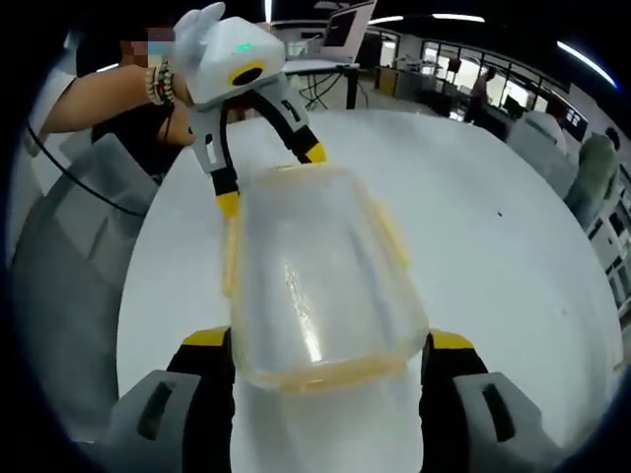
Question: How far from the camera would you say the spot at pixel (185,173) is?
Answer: 330 mm

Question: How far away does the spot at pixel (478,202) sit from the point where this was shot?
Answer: 286 mm

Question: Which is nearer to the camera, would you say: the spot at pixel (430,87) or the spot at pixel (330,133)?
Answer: the spot at pixel (330,133)

